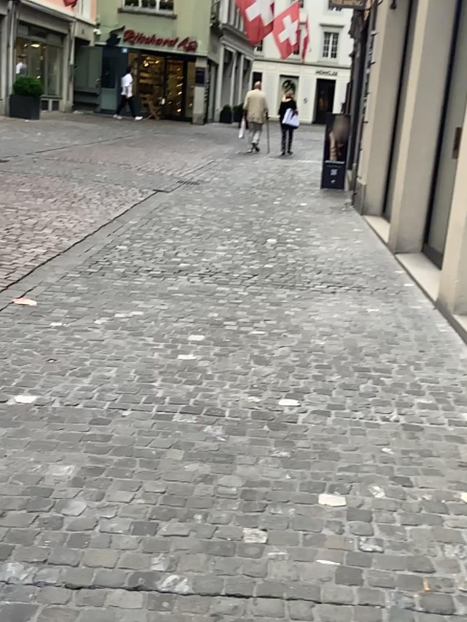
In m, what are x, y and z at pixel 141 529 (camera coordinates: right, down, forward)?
(-0.30, 0.71, 2.84)

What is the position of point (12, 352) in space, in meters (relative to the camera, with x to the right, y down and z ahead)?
(-1.15, 0.22, 4.67)

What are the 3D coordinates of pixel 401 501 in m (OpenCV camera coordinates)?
(0.62, 0.70, 3.16)

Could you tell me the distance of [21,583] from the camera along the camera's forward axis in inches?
97.6

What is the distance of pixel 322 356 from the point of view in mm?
4877

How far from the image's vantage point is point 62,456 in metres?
3.38

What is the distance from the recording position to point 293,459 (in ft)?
11.4

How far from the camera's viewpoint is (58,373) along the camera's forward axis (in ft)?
14.3

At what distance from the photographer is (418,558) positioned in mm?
2736

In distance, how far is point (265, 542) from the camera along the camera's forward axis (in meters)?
2.81

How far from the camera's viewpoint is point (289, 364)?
185 inches

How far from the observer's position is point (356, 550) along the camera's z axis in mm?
2774
